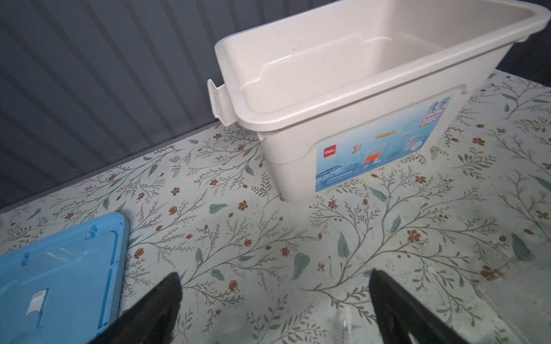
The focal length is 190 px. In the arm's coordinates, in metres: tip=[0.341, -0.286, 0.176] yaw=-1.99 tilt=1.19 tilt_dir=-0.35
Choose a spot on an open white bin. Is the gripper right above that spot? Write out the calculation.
Open white bin: at (357, 89)
Where the gripper would land: (297, 323)
Gap right in the picture: about 0.074 m
Gap up in the picture: about 0.129 m
Picture right, in the arm's axes = (cos(yaw), sin(yaw)) = (cos(-1.99), sin(-1.99)) = (-0.407, -0.913)
Picture up, in the arm's axes = (-sin(yaw), cos(yaw)) = (0.913, -0.407)
Move = gap right * picture right + gap up * picture up = 0.074 * (-0.407, -0.913) + 0.129 * (0.913, -0.407) = (0.088, -0.120) m
Goal = tip + move = (0.341, -0.286) + (0.088, -0.120) = (0.429, -0.406) m
Distance to move = sqrt(0.088^2 + (-0.120)^2) = 0.149 m
Lined up (within 0.02 m)? 0.149 >= 0.02, so no
